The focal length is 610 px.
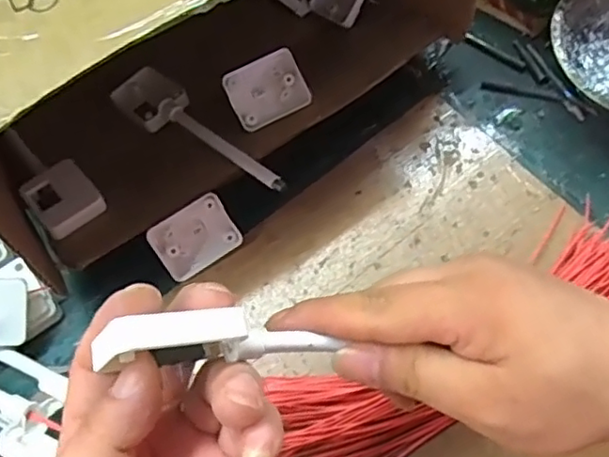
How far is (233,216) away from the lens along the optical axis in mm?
370

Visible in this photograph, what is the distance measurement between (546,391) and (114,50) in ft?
0.676

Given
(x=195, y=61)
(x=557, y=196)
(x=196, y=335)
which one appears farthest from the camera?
(x=195, y=61)

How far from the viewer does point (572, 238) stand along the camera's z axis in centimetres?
36.5

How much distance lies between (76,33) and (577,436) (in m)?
0.244

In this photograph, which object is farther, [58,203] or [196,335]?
[58,203]

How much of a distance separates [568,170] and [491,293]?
0.207 metres

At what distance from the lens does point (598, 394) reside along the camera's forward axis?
0.696 feet

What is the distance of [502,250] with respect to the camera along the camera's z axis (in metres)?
0.368

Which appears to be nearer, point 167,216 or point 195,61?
point 167,216

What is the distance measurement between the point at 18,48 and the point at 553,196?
0.310m

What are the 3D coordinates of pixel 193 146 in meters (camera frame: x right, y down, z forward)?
(-0.071, -0.052, 0.383)

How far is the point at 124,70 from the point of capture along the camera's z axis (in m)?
0.424

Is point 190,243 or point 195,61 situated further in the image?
point 195,61

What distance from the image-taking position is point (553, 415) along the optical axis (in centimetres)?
21.5

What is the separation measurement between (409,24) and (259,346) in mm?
296

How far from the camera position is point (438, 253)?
370 mm

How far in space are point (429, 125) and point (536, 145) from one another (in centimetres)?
7.1

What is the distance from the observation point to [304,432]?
0.320 meters

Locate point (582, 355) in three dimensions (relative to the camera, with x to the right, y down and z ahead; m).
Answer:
(0.097, 0.044, 0.213)

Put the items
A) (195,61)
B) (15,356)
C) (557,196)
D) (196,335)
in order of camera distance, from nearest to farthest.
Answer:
(196,335)
(15,356)
(557,196)
(195,61)

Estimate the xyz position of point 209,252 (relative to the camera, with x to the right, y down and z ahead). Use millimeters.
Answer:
(-58, 15, 369)

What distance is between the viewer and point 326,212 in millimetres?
384
